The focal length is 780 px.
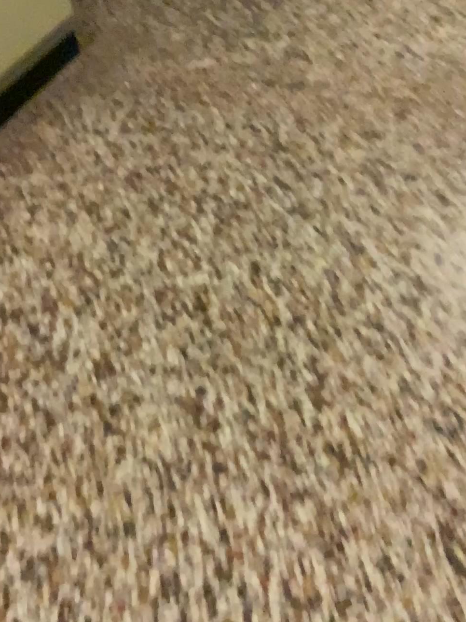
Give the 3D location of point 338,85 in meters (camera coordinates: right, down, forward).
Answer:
(0.28, -0.60, 2.04)

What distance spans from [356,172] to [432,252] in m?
0.31

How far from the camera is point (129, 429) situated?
1.41m

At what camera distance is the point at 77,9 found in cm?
256

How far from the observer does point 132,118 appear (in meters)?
2.08

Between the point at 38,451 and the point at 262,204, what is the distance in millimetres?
740

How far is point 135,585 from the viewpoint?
1.21 meters

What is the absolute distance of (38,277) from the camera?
1712 mm

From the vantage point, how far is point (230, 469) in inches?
52.1

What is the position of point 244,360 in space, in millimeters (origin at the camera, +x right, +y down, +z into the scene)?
(22, 94, 1473)

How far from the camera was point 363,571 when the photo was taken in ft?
3.86

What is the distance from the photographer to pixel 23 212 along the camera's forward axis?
1.87 meters

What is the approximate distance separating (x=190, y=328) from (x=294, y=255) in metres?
0.28

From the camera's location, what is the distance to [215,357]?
149 cm

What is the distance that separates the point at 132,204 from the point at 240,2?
1.00m

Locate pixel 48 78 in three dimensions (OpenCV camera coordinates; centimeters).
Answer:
(-54, -68, 226)

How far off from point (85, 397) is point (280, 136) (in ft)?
2.79

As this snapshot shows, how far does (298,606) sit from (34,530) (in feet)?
1.49
